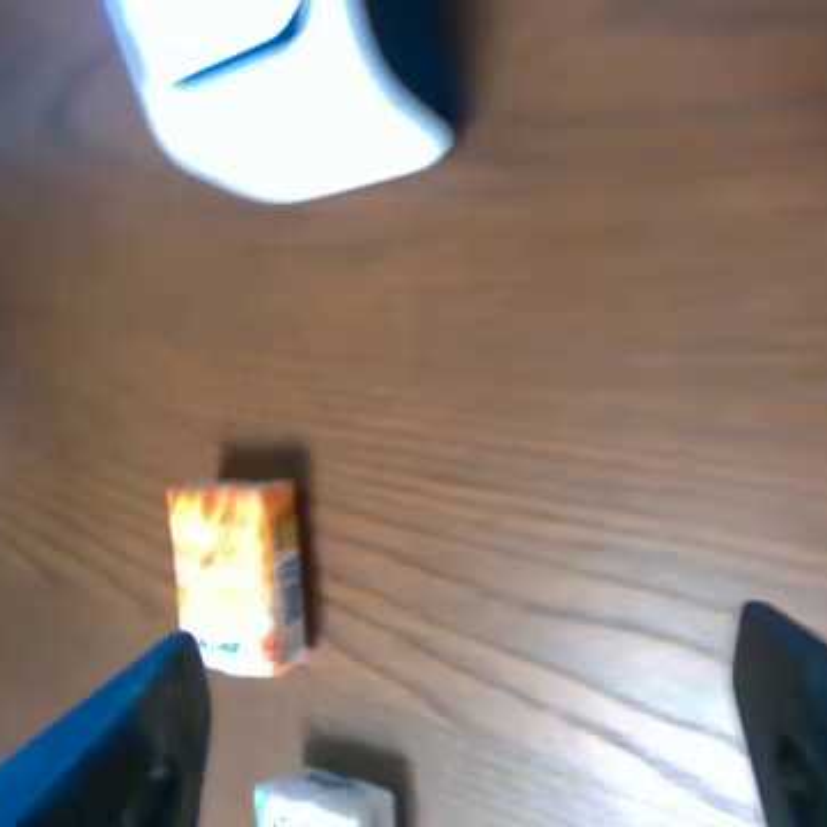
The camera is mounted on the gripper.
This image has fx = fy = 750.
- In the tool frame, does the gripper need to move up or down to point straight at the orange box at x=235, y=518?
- down
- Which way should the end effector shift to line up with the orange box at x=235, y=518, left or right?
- left
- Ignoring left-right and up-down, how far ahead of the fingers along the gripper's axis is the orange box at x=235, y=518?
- about 166 mm
